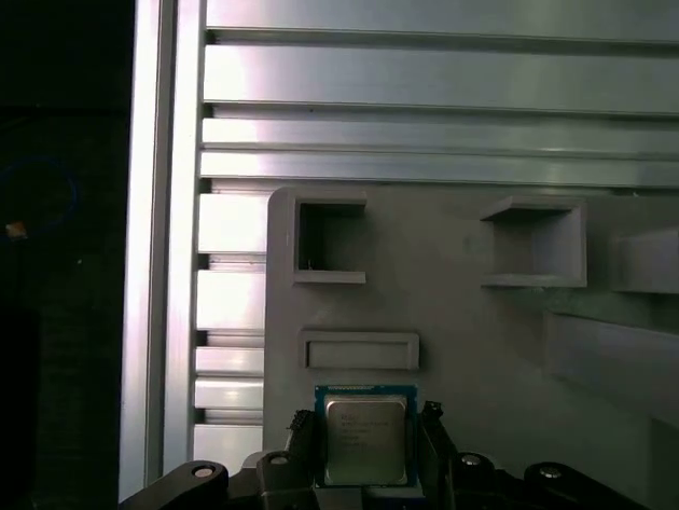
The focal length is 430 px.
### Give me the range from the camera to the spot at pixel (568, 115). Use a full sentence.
The estimated depth of the spot at pixel (568, 115) from the camera is 23.0 cm.

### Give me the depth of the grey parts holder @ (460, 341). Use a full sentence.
The photo places the grey parts holder @ (460, 341) at a depth of 21.5 cm.

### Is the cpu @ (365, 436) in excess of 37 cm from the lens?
no

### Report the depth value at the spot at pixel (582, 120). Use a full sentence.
In camera coordinates, the spot at pixel (582, 120) has a depth of 23.0 cm.

